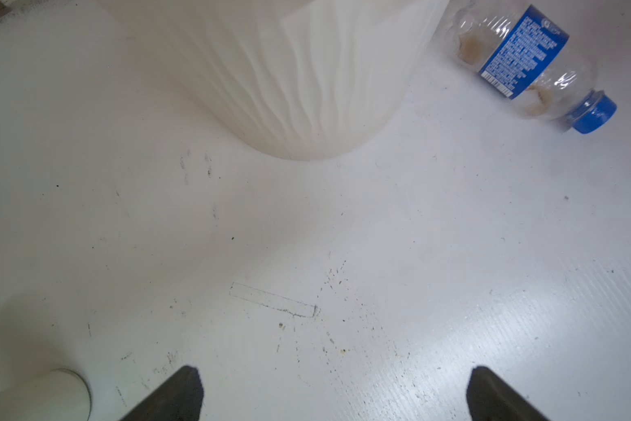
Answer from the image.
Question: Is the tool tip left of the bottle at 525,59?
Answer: Yep

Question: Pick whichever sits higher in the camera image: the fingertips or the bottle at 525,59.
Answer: The bottle at 525,59

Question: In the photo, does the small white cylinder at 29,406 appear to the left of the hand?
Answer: Yep

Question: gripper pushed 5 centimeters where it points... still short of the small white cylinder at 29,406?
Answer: Yep

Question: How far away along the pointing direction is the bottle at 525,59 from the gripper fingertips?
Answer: Around 19.8 centimeters

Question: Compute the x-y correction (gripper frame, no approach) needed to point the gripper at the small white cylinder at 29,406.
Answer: Left: 23.8 centimeters; down: 12.5 centimeters

